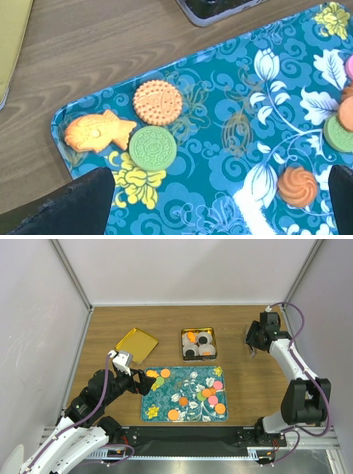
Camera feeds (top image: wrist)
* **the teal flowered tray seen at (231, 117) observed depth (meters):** 0.394
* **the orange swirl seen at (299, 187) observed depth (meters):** 0.373
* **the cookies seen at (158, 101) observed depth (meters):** 0.368
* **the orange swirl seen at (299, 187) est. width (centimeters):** 4.0
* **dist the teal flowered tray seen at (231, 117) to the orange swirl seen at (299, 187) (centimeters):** 9.9
